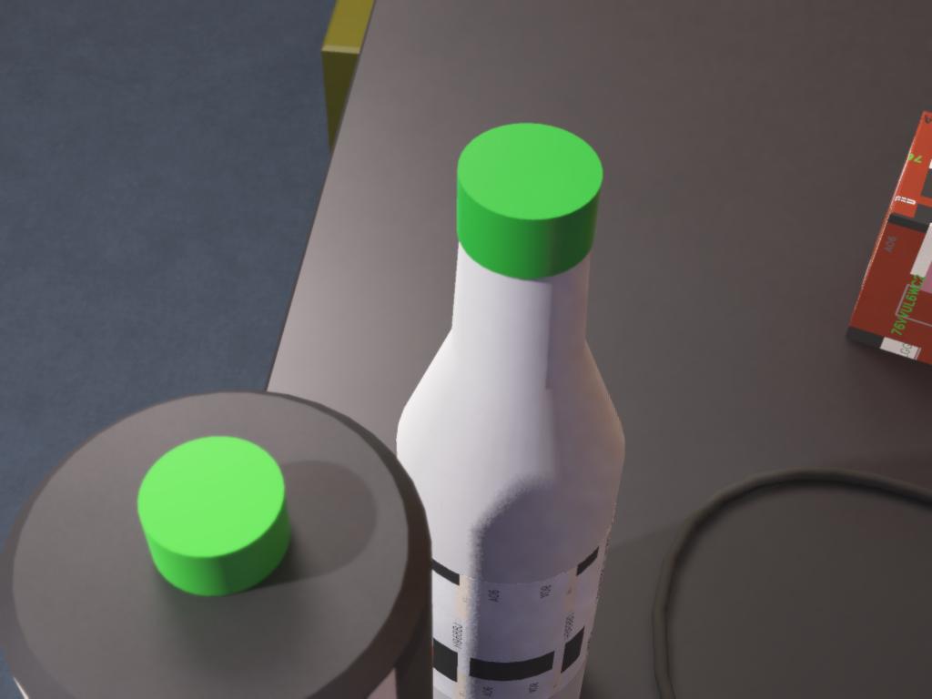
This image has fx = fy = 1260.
Prompt: How far off is the bottle at pixel (x=517, y=427) from whoever took this picture? Tell me briefly.
Response: 29.6 cm, roughly.

Prompt: The cap at pixel (x=215, y=515) is how far from the camera? Tell me briefly.
Response: I'd estimate 20.3 cm.

Prompt: What is the depth value of pixel (x=857, y=435)? Tell me briefly.
Response: Roughly 50.7 cm from the viewpoint.

Prompt: Of the two, pixel (x=35, y=102) and pixel (x=889, y=472), which is closest to the camera? Tell me briefly.
Response: Pixel (x=889, y=472) is nearer.

Prompt: Pixel (x=612, y=385) and pixel (x=380, y=492): which one is nearer to the camera? Tell me briefly.
Response: Closer: pixel (x=380, y=492)

Prompt: Which is the more distant of pixel (x=217, y=228) and pixel (x=585, y=203)? Tell me briefly.
Response: Pixel (x=217, y=228) is the more distant one.

